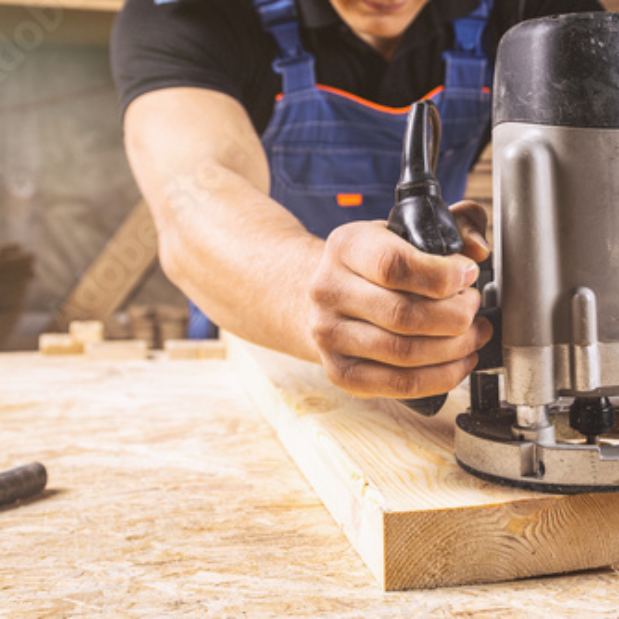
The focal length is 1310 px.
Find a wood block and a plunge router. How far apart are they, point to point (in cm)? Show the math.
Wood block: pixel (421, 486), depth ≈ 78.6 cm
Plunge router: pixel (586, 265), depth ≈ 74.1 cm
Difference across the image ≈ 16.1 cm
Depth difference = 78.6 − 74.1 = 4.5 cm
Straight-line distance = √(difference across the image² + depth difference²) = √(16.1² + 4.5²) = 16.7 cm
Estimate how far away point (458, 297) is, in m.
0.739
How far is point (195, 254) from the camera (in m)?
1.017
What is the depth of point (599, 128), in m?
0.734
